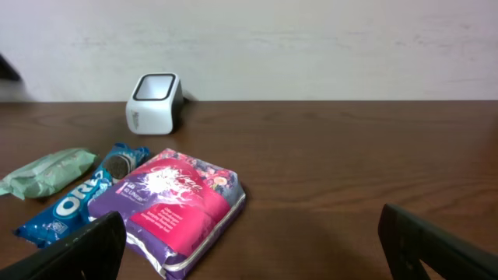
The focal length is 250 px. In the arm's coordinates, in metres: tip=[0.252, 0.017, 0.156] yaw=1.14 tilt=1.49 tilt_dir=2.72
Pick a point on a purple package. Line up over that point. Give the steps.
Purple package: pixel (177, 199)
Going straight down, the gripper lands: below the picture
Gap right in the picture ≈ -0.076 m
Gap up in the picture ≈ 0.126 m
Picture right, in the arm's axes = (cos(yaw), sin(yaw)) = (cos(1.14), sin(1.14)) = (0.418, 0.909)
Picture up, in the arm's axes = (-sin(yaw), cos(yaw)) = (-0.909, 0.418)
Move = gap right * picture right + gap up * picture up = -0.076 * (0.418, 0.909) + 0.126 * (-0.909, 0.418) = (-0.146, -0.016) m
Target = tip + move = (0.252, 0.017) + (-0.146, -0.016) = (0.106, 0.001) m
Length of the move = sqrt((-0.146)^2 + (-0.016)^2) = 0.147 m
Lined up to begin with (within 0.02 m)? 0.147 >= 0.02, so no
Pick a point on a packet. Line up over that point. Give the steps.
Packet: pixel (63, 218)
Going straight down, the gripper lands: below the picture
Gap right in the picture ≈ -0.209 m
Gap up in the picture ≈ 0.129 m
Picture right, in the arm's axes = (cos(yaw), sin(yaw)) = (cos(1.14), sin(1.14)) = (0.418, 0.909)
Picture up, in the arm's axes = (-sin(yaw), cos(yaw)) = (-0.909, 0.418)
Move = gap right * picture right + gap up * picture up = -0.209 * (0.418, 0.909) + 0.129 * (-0.909, 0.418) = (-0.205, -0.136) m
Target = tip + move = (0.252, 0.017) + (-0.205, -0.136) = (0.047, -0.119) m
Length of the move = sqrt((-0.205)^2 + (-0.136)^2) = 0.246 m
Lined up to begin with (within 0.02 m)? 0.246 >= 0.02, so no
